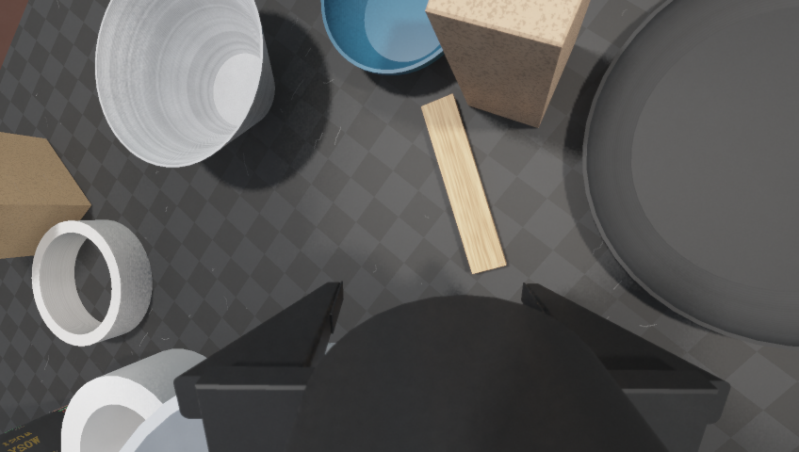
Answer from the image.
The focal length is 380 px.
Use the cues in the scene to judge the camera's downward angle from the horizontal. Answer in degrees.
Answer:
Around 73 degrees
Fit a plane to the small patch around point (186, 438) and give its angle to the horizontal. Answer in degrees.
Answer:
Around 76 degrees
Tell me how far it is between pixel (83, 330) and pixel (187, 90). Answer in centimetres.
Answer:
Around 20 centimeters
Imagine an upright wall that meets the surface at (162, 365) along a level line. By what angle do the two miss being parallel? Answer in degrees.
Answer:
Around 0 degrees
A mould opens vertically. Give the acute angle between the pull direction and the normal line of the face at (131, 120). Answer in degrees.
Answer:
Around 60 degrees
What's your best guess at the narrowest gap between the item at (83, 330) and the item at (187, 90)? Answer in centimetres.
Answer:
Around 9 centimeters
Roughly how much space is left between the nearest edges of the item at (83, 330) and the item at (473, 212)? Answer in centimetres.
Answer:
Around 23 centimeters
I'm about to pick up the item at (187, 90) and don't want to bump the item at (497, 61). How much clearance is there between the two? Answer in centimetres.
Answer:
Around 9 centimeters
